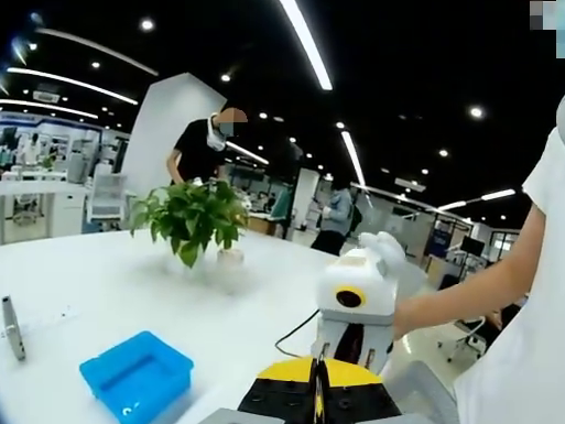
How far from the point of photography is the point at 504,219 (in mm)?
3882

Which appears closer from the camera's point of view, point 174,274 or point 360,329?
point 360,329

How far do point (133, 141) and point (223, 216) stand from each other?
3254 millimetres

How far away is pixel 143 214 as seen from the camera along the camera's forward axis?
2.032 ft

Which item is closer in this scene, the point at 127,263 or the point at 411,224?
the point at 127,263

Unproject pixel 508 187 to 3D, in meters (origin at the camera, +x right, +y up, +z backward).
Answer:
(4.464, 0.719, -3.028)

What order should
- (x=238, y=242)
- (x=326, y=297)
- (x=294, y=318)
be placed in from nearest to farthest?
1. (x=326, y=297)
2. (x=294, y=318)
3. (x=238, y=242)

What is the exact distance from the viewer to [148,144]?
2.796 meters

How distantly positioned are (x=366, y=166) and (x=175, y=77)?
430.6 centimetres

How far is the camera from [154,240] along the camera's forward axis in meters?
0.698

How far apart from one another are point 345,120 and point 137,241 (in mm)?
3761

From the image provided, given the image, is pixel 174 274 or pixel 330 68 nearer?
pixel 174 274

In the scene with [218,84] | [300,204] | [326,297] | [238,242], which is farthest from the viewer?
[300,204]

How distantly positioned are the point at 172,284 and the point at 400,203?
5178 mm

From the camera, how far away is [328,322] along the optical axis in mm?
209

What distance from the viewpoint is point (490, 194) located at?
11.488ft

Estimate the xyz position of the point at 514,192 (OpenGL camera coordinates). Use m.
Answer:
(4.488, 0.626, -2.857)

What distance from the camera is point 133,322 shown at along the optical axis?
0.397m

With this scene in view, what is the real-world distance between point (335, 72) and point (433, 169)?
10.006ft

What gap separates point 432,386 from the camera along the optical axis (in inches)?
7.95

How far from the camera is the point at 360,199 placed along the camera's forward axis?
5.028 metres

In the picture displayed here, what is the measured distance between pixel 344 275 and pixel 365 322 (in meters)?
0.057

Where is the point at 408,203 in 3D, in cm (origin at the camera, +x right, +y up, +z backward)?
(284.7, 26.8, -477.6)
